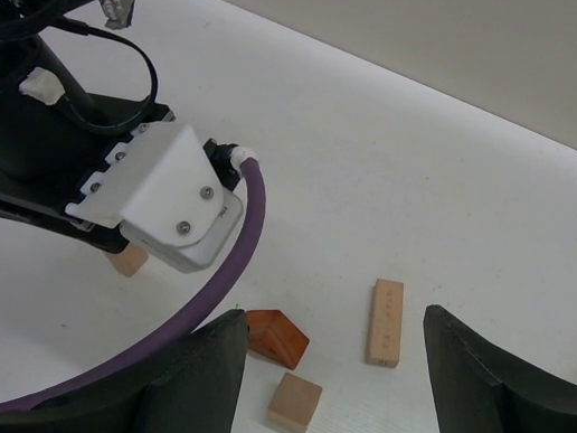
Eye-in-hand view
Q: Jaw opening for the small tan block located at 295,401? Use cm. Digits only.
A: 3.1
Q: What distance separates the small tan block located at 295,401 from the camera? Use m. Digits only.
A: 0.309
